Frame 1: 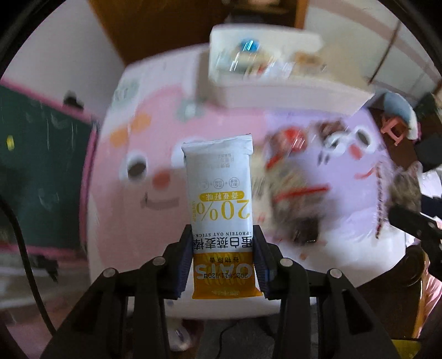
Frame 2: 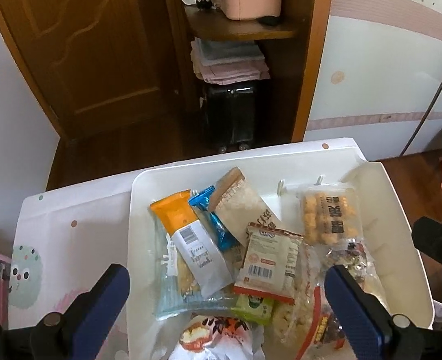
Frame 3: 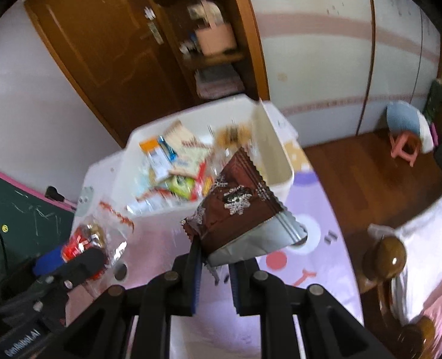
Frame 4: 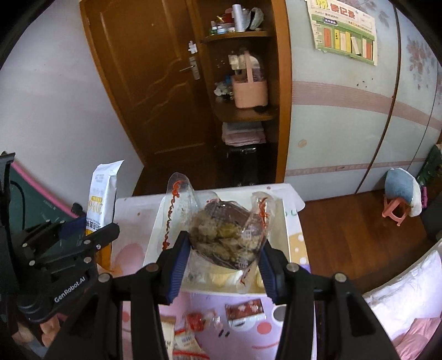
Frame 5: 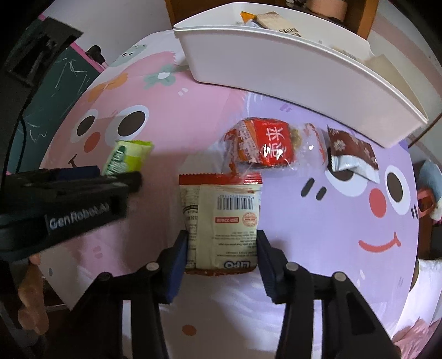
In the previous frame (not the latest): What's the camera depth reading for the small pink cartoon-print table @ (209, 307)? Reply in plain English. Depth: 32.2 centimeters.
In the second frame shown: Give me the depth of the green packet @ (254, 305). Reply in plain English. Maybe 24.2 centimeters.
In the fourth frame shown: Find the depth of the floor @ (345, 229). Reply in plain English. Close to 99.6 centimeters.
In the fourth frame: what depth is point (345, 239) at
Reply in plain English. Roughly 94.8 centimeters.
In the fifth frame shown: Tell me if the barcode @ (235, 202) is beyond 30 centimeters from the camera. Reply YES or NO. NO
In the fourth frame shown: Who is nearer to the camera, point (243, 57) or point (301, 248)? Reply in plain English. Point (301, 248) sits closer.
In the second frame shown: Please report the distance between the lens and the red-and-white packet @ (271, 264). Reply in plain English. It's 25.4 centimeters away.
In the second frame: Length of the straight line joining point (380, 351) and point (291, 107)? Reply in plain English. 85.4 centimeters
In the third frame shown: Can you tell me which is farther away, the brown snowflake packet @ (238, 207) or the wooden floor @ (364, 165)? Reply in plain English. The wooden floor.
